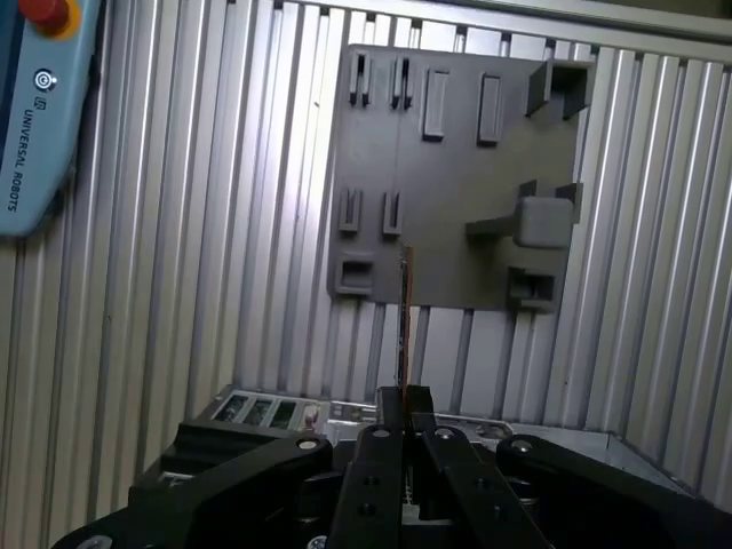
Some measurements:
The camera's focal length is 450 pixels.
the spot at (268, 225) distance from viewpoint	0.39 m
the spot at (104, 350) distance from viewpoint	0.40 m
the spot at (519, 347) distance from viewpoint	0.41 m
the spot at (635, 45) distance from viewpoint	0.39 m
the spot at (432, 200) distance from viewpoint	0.39 m
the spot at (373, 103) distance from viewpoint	0.38 m
